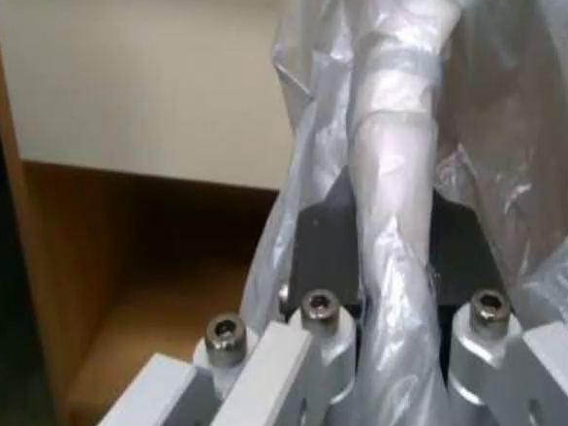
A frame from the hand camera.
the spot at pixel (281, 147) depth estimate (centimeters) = 35.5
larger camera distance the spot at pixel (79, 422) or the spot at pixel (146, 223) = spot at pixel (146, 223)
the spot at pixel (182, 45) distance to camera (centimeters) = 33.1
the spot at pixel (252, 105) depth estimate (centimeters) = 34.4
